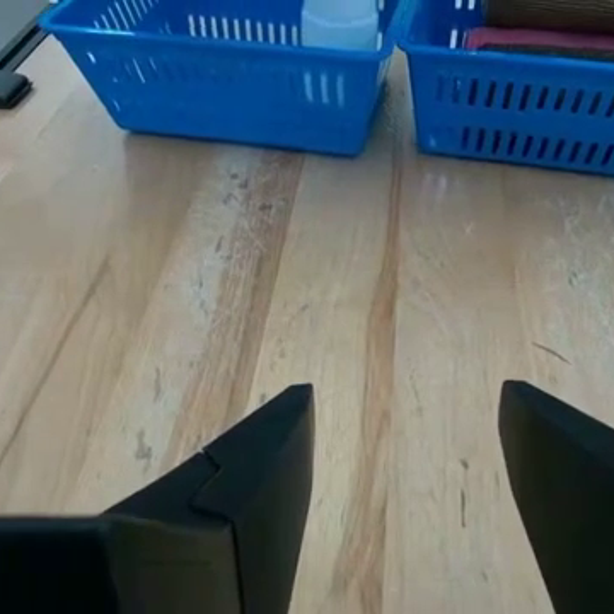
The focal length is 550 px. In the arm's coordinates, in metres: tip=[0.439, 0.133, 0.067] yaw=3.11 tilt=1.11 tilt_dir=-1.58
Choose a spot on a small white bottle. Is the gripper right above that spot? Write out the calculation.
Small white bottle: pixel (333, 33)
Spot straight below the gripper: (400, 524)
Error right in the picture: about -0.022 m
Error up in the picture: about 0.209 m
Picture right, in the arm's axes = (cos(yaw), sin(yaw)) = (cos(3.11), sin(3.11)) = (-1.000, 0.032)
Picture up, in the arm's axes = (-sin(yaw), cos(yaw)) = (-0.032, -1.000)
Move = error right * picture right + error up * picture up = -0.022 * (-1.000, 0.032) + 0.209 * (-0.032, -1.000) = (0.015, -0.210) m
Goal = tip + move = (0.439, 0.133) + (0.015, -0.210) = (0.454, -0.077) m
Distance to move = sqrt(0.015^2 + (-0.210)^2) = 0.211 m
Lined up (within 0.02 m)? 0.211 >= 0.02, so no
